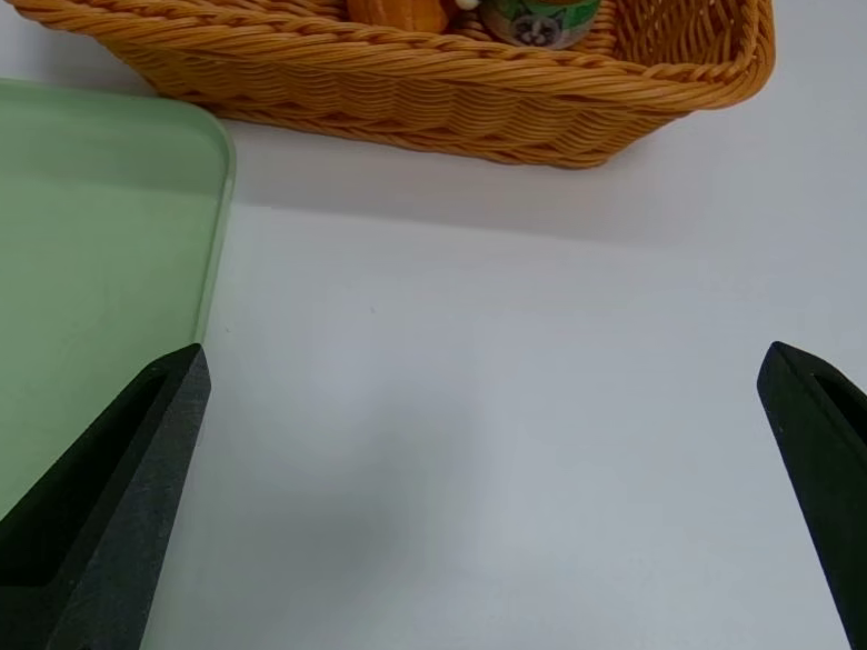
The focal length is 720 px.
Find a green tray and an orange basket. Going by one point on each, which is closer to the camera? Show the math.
Green tray: at (45, 191), depth ≈ 32.0 cm
Orange basket: at (262, 56), depth ≈ 26.4 cm
Comparison: 26.4 < 32.0
Closer: orange basket
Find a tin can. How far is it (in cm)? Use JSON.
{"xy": [549, 28], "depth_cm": 34.0}
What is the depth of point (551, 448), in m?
0.30
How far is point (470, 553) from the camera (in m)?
0.28
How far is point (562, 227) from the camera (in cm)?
34.4
